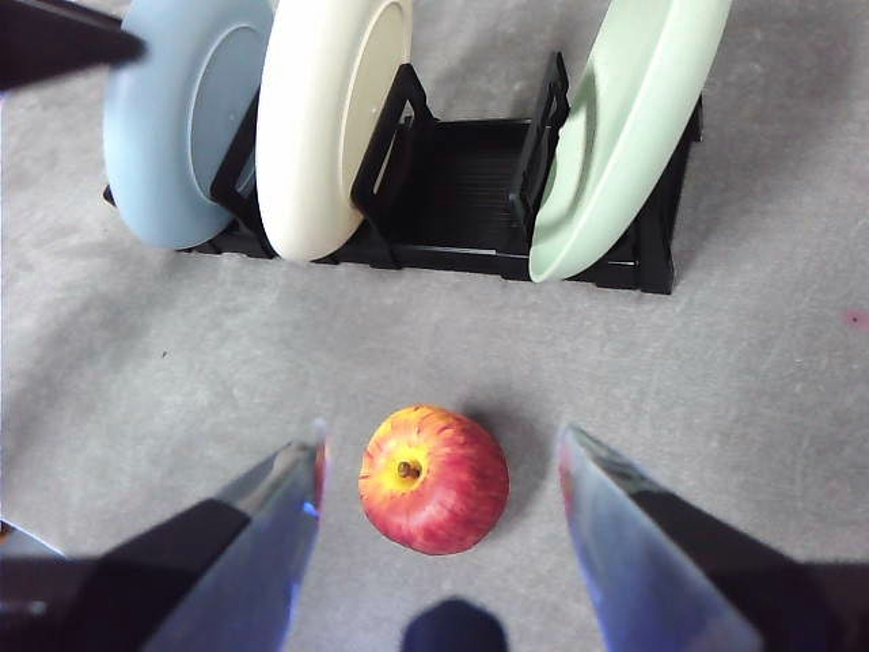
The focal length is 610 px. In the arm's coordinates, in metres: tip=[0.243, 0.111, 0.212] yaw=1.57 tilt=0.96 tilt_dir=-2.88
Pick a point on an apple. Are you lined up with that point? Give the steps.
Apple: at (435, 478)
Going straight down, the gripper lands at: (583, 582)
Gap right in the picture ≈ -0.052 m
Gap up in the picture ≈ 0.036 m
Picture right, in the arm's axes = (cos(yaw), sin(yaw)) = (cos(1.57), sin(1.57)) = (0.001, 1.000)
Picture up, in the arm's axes = (-sin(yaw), cos(yaw)) = (-1.000, 0.001)
Move = gap right × picture right + gap up × picture up = -0.052 × (0.001, 1.000) + 0.036 × (-1.000, 0.001) = (-0.036, -0.052) m
New position = tip + move = (0.243, 0.111) + (-0.036, -0.052) = (0.207, 0.059) m
Length of the move = √((-0.036)² + (-0.052)²) = 0.063 m
Lined up (within 0.02 m)? 0.063 ≥ 0.02, so no
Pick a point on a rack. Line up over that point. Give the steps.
Rack: at (462, 190)
Going straight down, the gripper lands at: (583, 582)
Gap right in the picture ≈ -0.052 m
Gap up in the picture ≈ 0.252 m
Picture right, in the arm's axes = (cos(yaw), sin(yaw)) = (cos(1.57), sin(1.57)) = (0.001, 1.000)
Picture up, in the arm's axes = (-sin(yaw), cos(yaw)) = (-1.000, 0.001)
Move = gap right × picture right + gap up × picture up = -0.052 × (0.001, 1.000) + 0.252 × (-1.000, 0.001) = (-0.252, -0.052) m
New position = tip + move = (0.243, 0.111) + (-0.252, -0.052) = (-0.009, 0.059) m
Length of the move = √((-0.252)² + (-0.052)²) = 0.257 m
Lined up to begin with (within 0.02 m)? 0.257 ≥ 0.02, so no
